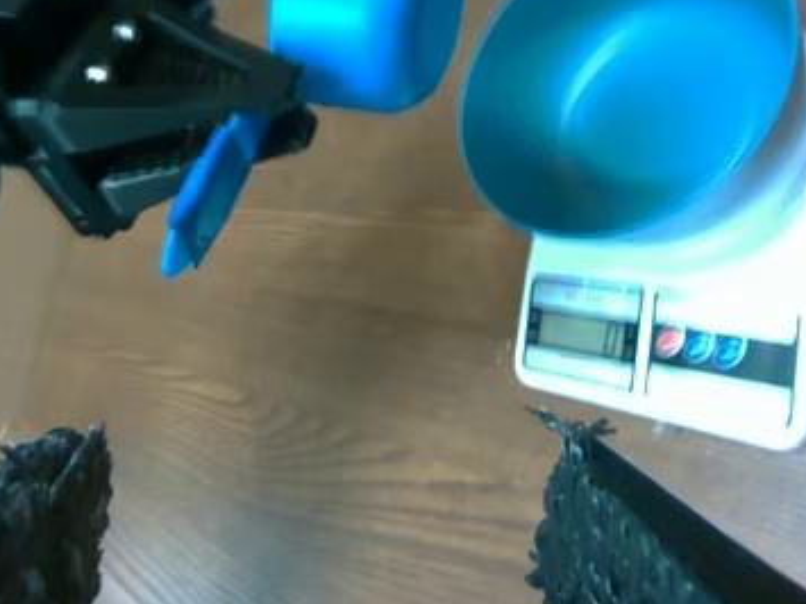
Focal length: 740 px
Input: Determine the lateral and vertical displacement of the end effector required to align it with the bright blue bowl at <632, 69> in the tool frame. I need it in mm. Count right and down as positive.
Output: +163, +33
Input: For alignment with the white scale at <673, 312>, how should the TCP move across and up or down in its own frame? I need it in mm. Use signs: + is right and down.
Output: +167, +134
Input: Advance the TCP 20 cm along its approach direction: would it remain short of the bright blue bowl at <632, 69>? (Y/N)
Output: Y
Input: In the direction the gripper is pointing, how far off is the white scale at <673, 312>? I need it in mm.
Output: 241
